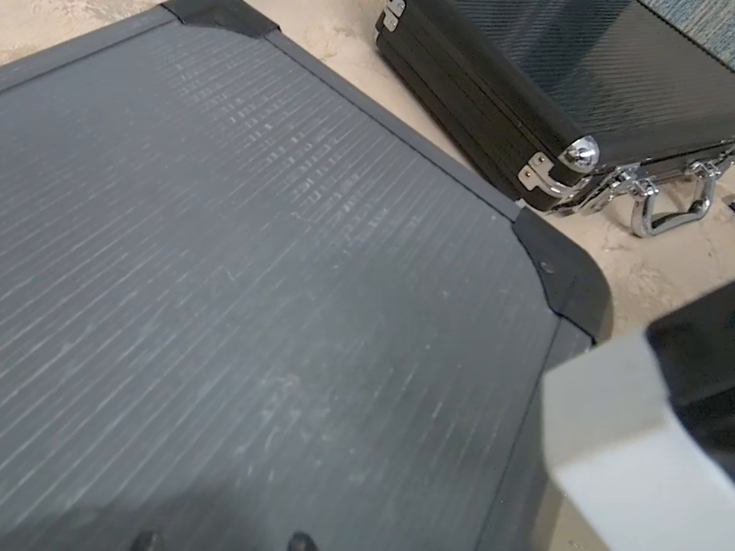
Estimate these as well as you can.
Has the point at x=233, y=501 got more than 6 centimeters of space between it and the camera? Return a boolean.
True
Need depth of the point at x=54, y=437 from the camera. I need it in cm. Digits only.
10
Tell me the distance between the point at x=51, y=312 and the point at x=261, y=435. I need it in cm. Digits only.
6
what is distance of the point at x=261, y=435 to the camera
I need it in cm. Digits only.
13
Estimate the camera's range to the point at x=158, y=26. I need it in cm. Digits only.
22
Who is nearer to the camera, the point at x=51, y=312 or the point at x=454, y=405?
point at x=51, y=312
Give the depth of the point at x=491, y=150 relative to the camera. I need it in cm. Digits only.
40
